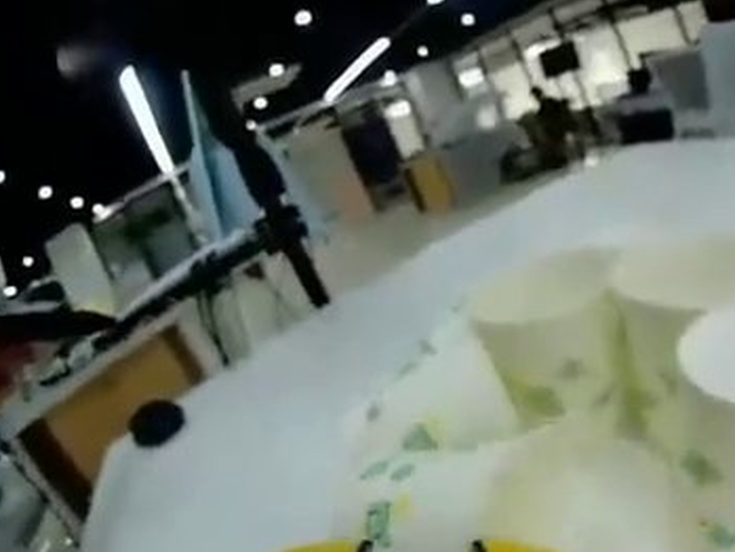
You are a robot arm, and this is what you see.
### What's the camera's distance to the spot at <118, 401>? A rough figure will do. Write numbers in words.
one hundred sixty-seven centimetres

### whats closer to the camera the spot at <363, 121> or the spot at <613, 529>
the spot at <613, 529>

### Has the spot at <687, 281> got more than 20 centimetres of space between it and the camera? (Y/N)
N

